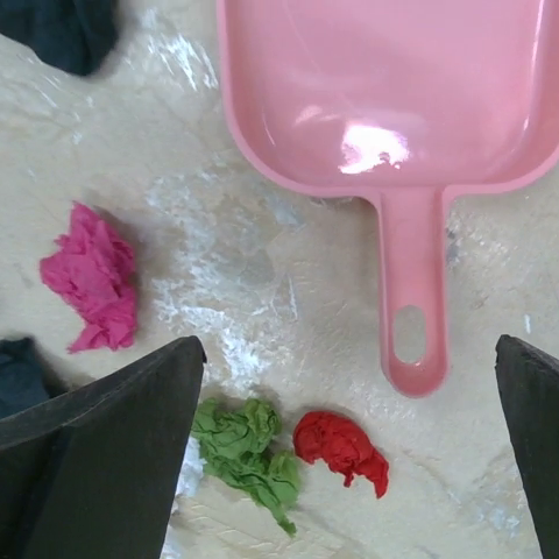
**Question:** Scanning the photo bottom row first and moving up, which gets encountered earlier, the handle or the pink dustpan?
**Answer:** The handle.

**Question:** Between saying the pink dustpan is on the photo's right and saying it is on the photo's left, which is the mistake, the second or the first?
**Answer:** The second.

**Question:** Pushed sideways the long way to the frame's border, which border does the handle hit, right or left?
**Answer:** Left.

